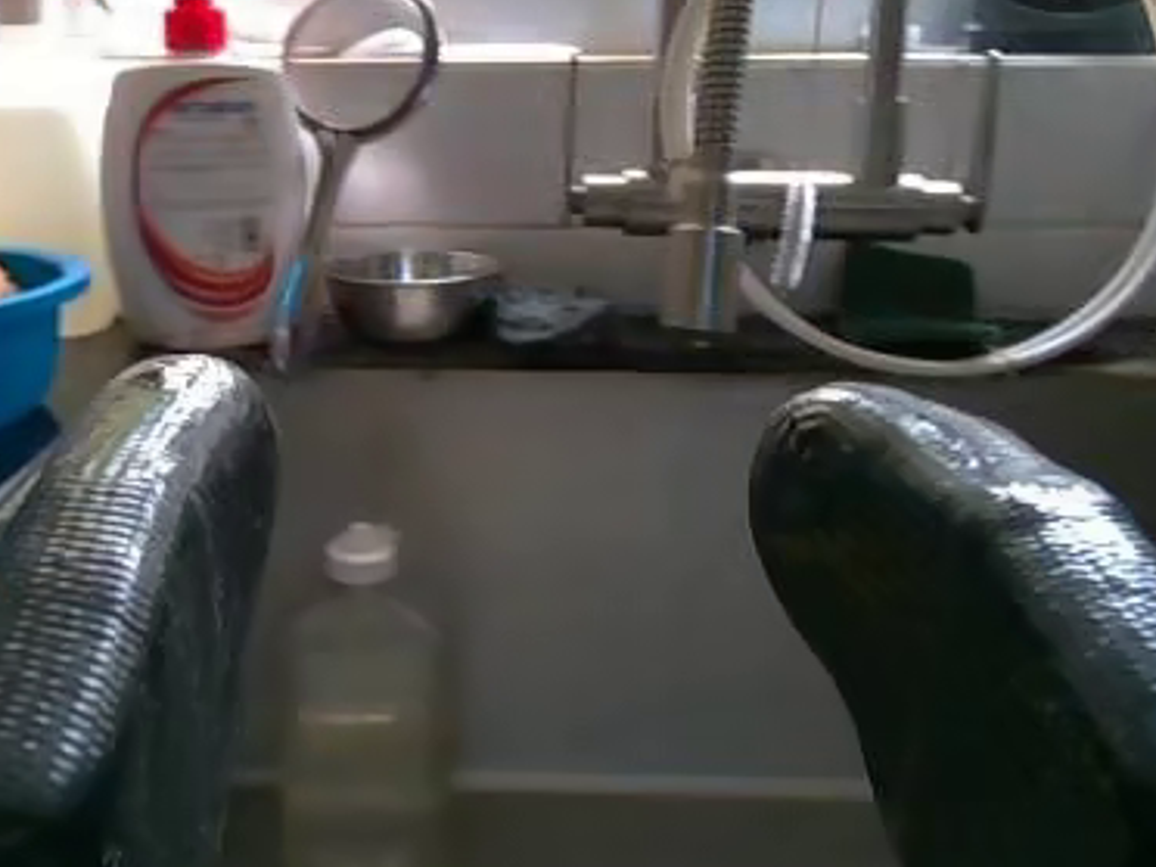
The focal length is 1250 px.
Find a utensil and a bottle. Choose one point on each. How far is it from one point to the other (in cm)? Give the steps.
Utensil: at (399, 293), depth ≈ 57.2 cm
Bottle: at (365, 672), depth ≈ 54.4 cm
Offset in the image plane ≈ 16.8 cm
Depth offset = 57.2 - 54.4 = 2.8 cm
Distance = sqrt(offset in the image plane^2 + depth offset^2) = sqrt(16.8^2 + 2.8^2) = 17.0 cm
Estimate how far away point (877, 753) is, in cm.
8.8
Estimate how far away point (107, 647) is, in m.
0.061
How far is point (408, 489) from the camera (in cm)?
59.7
